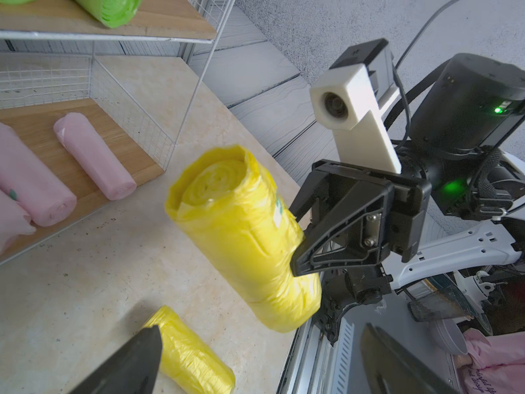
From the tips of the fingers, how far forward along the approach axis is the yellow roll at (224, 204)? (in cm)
2.5 centimeters
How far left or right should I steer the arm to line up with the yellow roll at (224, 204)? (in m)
0.014 meters left
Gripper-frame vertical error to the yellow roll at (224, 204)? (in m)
0.046 meters up
